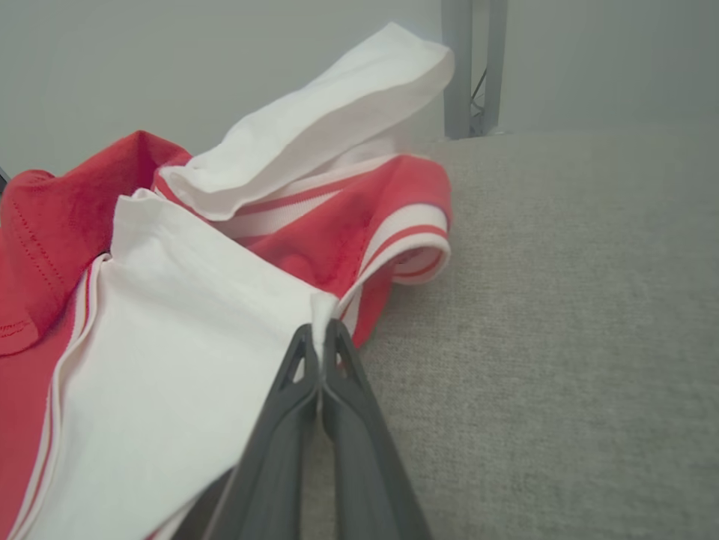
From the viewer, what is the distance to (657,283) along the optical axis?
0.137m

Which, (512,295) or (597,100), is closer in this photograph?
(512,295)

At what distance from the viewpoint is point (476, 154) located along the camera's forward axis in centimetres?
23.9

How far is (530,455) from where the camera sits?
101 mm

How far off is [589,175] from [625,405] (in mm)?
132

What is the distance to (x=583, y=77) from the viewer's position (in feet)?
1.588

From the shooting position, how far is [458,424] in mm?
110

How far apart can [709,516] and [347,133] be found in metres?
0.150

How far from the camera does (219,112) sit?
0.584m

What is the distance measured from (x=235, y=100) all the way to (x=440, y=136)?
1.028ft

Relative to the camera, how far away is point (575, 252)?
155mm

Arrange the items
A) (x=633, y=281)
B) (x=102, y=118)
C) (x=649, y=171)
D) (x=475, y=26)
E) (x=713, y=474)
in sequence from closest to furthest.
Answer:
(x=713, y=474) < (x=633, y=281) < (x=649, y=171) < (x=475, y=26) < (x=102, y=118)

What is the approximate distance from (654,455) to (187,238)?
0.524ft

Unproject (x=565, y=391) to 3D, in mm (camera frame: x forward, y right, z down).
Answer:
(112, 60, 36)

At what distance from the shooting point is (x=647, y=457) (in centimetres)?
9.6

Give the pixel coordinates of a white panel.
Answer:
[188, 360]

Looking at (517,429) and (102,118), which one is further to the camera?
(102,118)

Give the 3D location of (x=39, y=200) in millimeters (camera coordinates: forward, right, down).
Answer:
(156, -150, -33)
